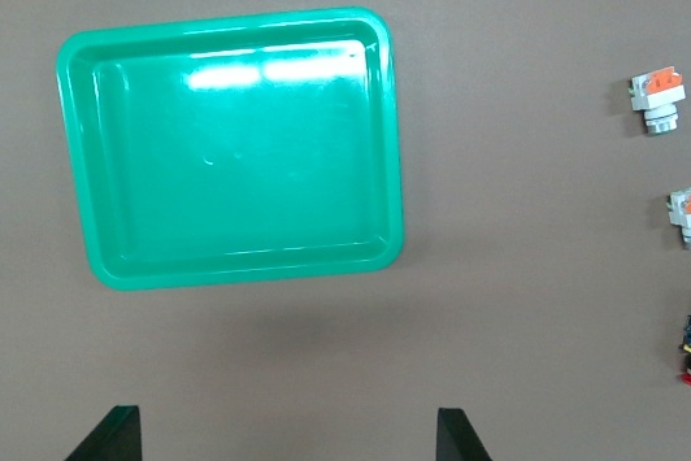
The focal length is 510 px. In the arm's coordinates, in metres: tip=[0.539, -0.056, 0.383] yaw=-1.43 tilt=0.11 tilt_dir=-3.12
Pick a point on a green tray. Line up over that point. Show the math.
Green tray: pixel (233, 142)
Going straight down, the gripper lands at: (317, 214)
Gap right in the image ≈ -0.087 m
Gap up in the image ≈ 0.079 m
Image right, in the arm's axes = (cos(yaw), sin(yaw)) = (cos(-1.43), sin(-1.43)) = (0.140, -0.990)
Image up, in the arm's axes = (-sin(yaw), cos(yaw)) = (0.990, 0.140)
Move = gap right × image right + gap up × image up = -0.087 × (0.140, -0.990) + 0.079 × (0.990, 0.140) = (0.066, 0.097) m
Goal = tip + move = (0.539, -0.056) + (0.066, 0.097) = (0.605, 0.041) m
Distance to move = √(0.066² + 0.097²) = 0.117 m
Lined up already (within 0.02 m)? 0.117 ≥ 0.02, so no
